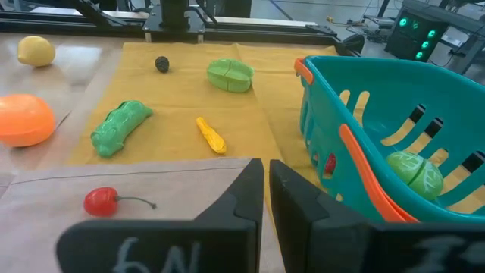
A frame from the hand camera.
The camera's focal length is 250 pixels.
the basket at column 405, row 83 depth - 11.5 inches.
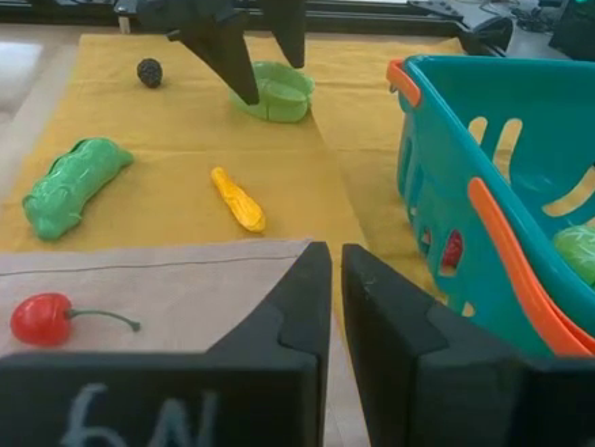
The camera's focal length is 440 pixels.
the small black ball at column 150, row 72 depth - 15.7 inches.
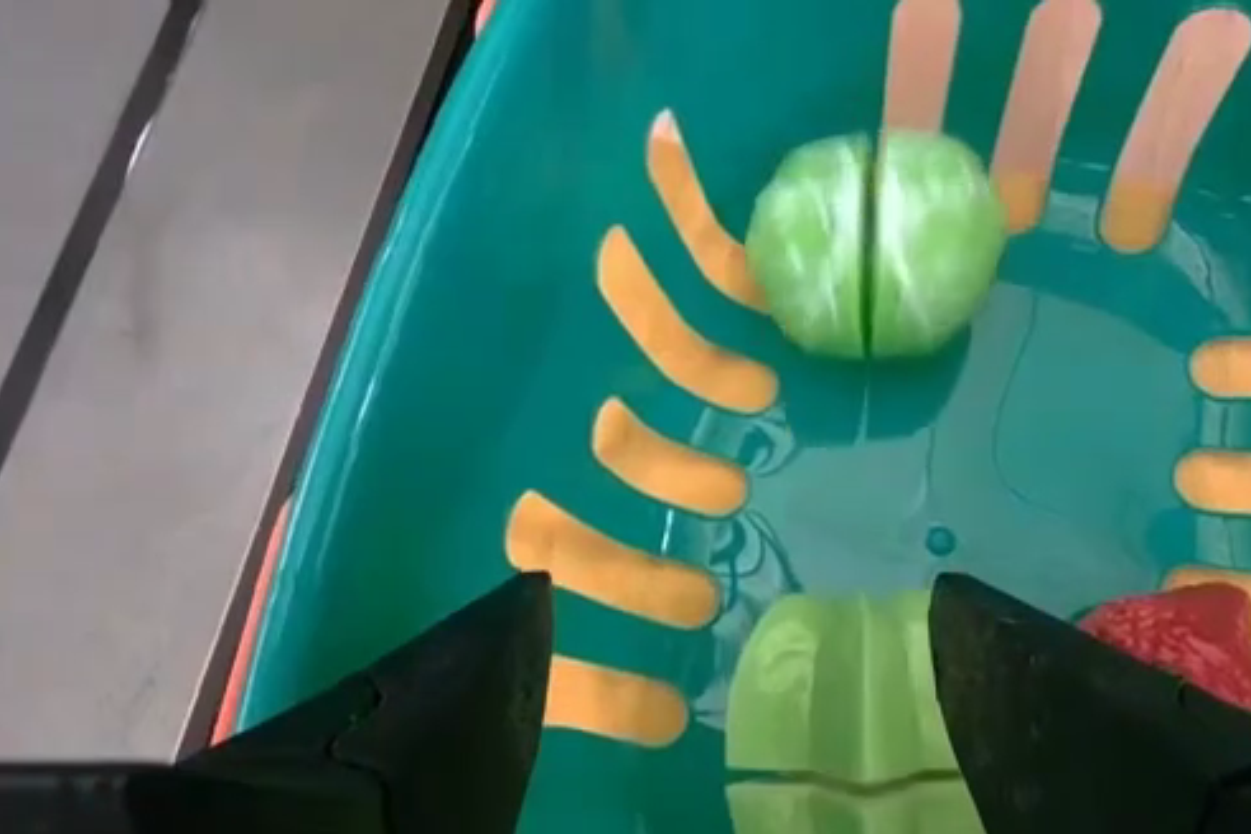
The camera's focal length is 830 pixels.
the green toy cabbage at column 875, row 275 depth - 6.2 inches.
